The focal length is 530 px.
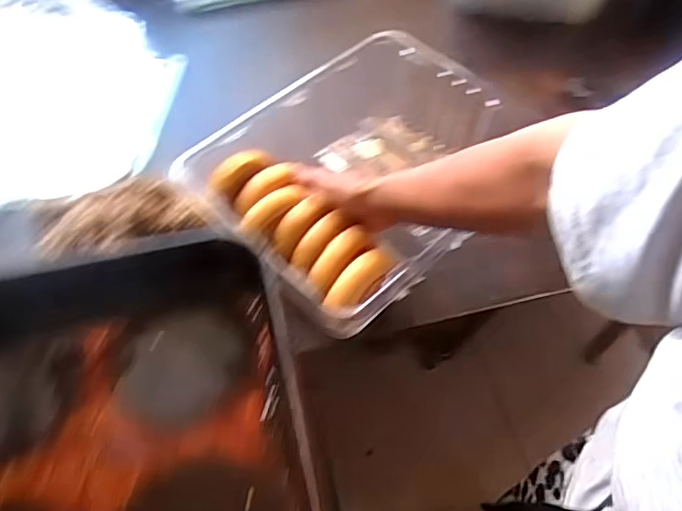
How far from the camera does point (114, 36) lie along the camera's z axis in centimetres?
103.3

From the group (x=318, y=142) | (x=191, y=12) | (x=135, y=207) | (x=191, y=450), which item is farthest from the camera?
(x=191, y=12)

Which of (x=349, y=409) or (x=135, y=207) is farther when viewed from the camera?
(x=349, y=409)

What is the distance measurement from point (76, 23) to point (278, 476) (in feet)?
3.484

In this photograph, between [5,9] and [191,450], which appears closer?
[191,450]

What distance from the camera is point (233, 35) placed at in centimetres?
104.0

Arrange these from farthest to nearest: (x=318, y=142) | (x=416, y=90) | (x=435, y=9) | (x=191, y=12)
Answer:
(x=435, y=9), (x=191, y=12), (x=318, y=142), (x=416, y=90)

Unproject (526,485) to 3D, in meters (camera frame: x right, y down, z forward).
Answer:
(0.236, 0.291, 0.667)

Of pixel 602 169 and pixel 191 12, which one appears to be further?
pixel 191 12

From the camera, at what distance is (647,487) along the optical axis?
0.839 ft

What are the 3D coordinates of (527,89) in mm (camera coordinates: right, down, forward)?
(301, -268, 848)

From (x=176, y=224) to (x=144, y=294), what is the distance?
0.393 meters

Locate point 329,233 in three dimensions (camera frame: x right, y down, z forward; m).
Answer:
(-0.013, -0.025, 0.609)

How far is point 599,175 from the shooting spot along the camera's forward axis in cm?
30.9

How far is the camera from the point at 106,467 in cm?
26.4

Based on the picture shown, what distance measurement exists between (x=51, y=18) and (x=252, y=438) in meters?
1.056

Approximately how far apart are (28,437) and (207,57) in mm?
921

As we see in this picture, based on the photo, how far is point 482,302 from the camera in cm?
66.8

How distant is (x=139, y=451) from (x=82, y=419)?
1.49 inches

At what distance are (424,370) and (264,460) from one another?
1.142 m

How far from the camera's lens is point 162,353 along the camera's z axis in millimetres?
297

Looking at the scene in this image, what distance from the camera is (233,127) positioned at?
65.4 cm

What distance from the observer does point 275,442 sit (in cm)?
26.5
